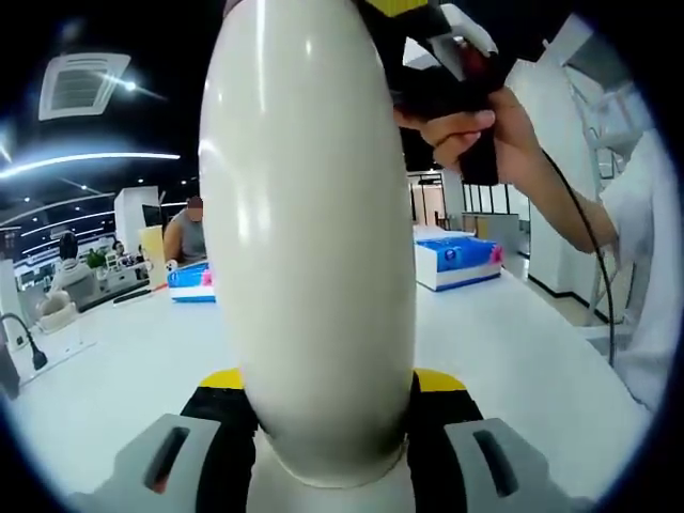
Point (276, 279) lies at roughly 5 cm from the camera.
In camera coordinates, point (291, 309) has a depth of 5 cm.
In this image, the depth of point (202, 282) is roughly 34 cm.
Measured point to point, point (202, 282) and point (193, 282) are 2 cm apart.
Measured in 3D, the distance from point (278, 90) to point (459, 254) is 30 cm.
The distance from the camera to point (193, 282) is 34 cm.
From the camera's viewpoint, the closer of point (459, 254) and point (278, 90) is point (278, 90).
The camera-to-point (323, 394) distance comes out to 6 cm.
